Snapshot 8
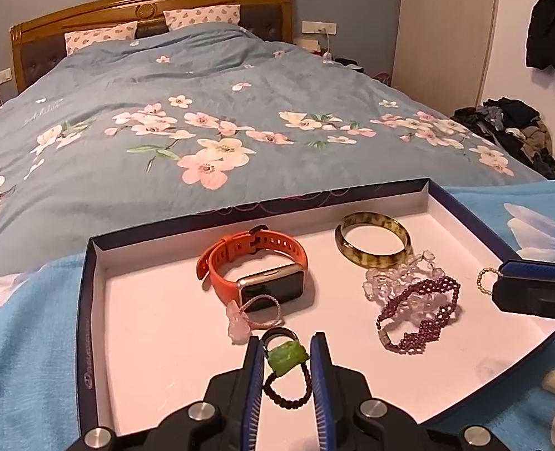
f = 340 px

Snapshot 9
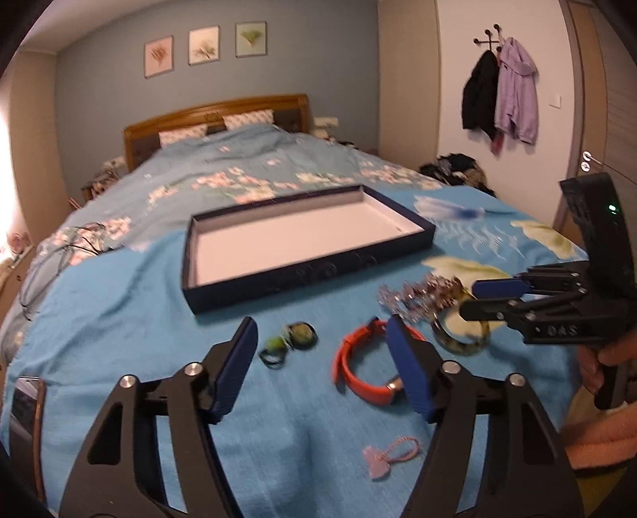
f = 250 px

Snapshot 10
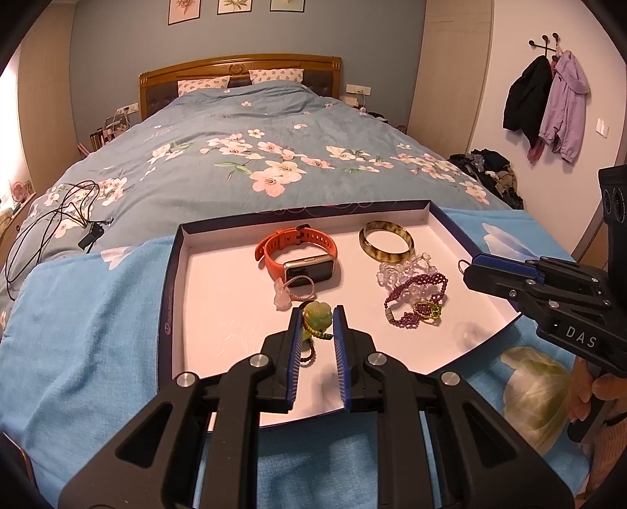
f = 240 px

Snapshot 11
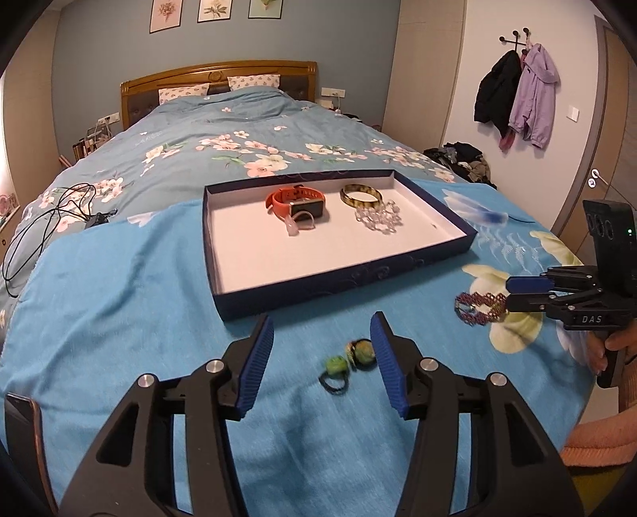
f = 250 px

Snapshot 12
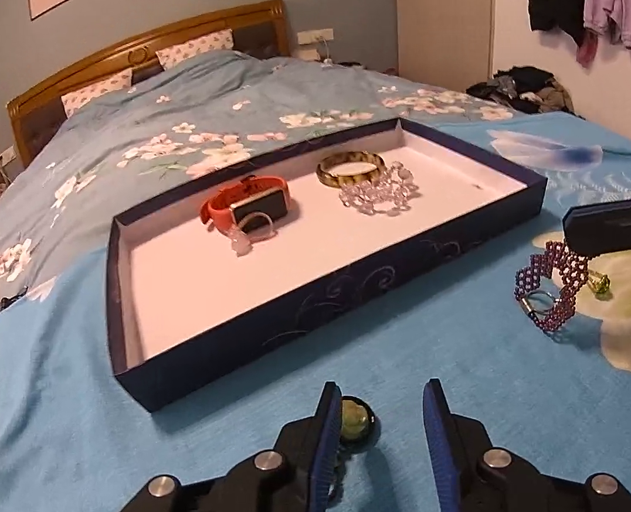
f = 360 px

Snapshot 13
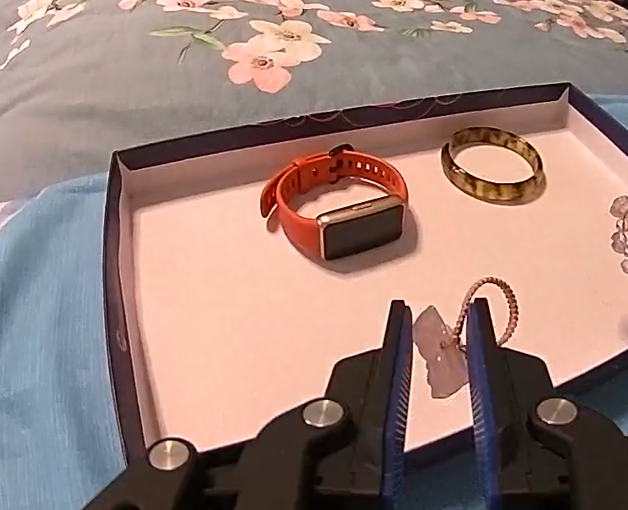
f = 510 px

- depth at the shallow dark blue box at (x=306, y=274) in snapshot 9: 9.5 inches
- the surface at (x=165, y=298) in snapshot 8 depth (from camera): 8.5 inches
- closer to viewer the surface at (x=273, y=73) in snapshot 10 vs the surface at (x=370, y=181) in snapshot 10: The surface at (x=370, y=181) in snapshot 10
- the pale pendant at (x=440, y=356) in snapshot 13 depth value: 4.9 inches
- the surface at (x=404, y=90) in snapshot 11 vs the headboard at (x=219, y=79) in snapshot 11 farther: The surface at (x=404, y=90) in snapshot 11
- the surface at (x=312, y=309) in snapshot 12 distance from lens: 6.9 inches
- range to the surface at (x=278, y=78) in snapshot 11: 65.1 inches
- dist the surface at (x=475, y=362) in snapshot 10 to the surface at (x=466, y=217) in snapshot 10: 9.6 inches
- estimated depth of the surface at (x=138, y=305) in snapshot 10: 6.6 inches
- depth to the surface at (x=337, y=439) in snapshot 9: 4.8 inches
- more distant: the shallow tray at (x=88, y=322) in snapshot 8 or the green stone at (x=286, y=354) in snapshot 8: The shallow tray
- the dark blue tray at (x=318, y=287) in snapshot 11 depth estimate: 7.6 inches
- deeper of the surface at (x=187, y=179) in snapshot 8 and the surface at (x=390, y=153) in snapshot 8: The surface at (x=390, y=153) in snapshot 8
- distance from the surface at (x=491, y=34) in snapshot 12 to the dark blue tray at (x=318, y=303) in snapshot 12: 83.8 inches
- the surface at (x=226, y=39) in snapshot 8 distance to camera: 62.7 inches
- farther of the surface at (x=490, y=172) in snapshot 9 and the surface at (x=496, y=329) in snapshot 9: The surface at (x=490, y=172) in snapshot 9
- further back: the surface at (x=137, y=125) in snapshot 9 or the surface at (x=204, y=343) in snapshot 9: The surface at (x=137, y=125) in snapshot 9
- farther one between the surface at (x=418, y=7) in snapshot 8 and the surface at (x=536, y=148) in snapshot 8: The surface at (x=418, y=7) in snapshot 8
